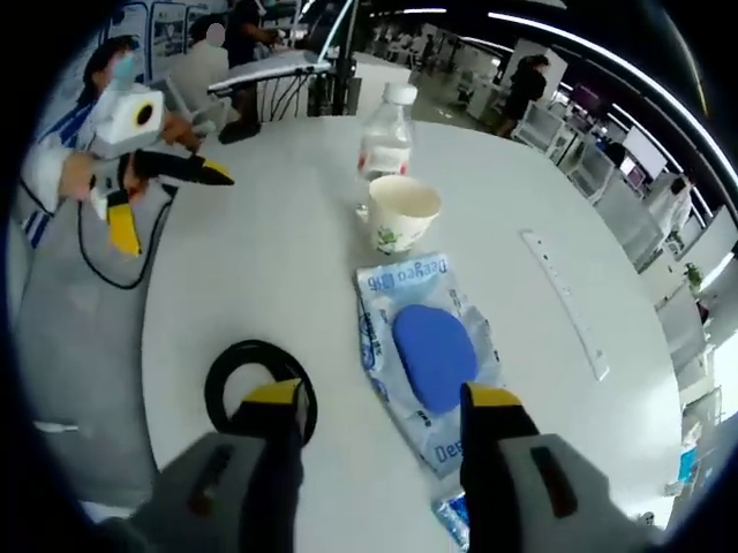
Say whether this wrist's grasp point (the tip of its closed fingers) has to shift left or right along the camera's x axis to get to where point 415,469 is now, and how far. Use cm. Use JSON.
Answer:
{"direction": "right", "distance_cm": 2.1}

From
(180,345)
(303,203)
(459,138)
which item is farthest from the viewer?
(459,138)

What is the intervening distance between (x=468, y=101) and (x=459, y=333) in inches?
179.81

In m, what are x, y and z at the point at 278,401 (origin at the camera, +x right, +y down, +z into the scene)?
(-0.042, 0.051, 0.086)

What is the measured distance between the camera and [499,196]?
16.78 inches

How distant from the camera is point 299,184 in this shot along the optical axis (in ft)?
1.093

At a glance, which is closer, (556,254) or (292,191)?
(292,191)

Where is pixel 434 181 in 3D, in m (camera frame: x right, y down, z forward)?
(0.098, -0.175, 0.400)

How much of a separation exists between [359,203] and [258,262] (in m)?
0.158

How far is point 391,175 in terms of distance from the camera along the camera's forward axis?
241 millimetres

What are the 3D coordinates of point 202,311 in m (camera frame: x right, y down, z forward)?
(-0.187, 0.034, 0.205)

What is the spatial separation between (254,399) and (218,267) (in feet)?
0.691

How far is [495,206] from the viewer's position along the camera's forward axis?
1.309 feet

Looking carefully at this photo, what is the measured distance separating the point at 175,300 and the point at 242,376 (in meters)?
0.126

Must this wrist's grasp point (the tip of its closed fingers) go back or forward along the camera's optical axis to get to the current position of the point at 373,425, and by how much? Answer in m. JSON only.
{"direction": "forward", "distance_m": 0.056}

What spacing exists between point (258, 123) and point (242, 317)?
0.461 m

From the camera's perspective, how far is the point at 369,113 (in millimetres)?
1689

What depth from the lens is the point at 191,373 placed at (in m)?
0.169

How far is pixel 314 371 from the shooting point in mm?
201

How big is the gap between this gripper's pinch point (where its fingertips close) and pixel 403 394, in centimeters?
8.5

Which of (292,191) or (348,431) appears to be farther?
(292,191)

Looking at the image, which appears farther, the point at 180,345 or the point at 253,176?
the point at 253,176

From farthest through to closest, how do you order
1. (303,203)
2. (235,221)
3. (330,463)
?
1. (303,203)
2. (235,221)
3. (330,463)

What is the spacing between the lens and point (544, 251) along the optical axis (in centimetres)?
36.2

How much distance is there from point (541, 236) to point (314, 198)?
1.346 feet

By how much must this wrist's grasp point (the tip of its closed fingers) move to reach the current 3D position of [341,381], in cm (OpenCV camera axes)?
(-4.5, 3.6, 7.3)

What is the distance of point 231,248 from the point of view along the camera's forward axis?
0.253m
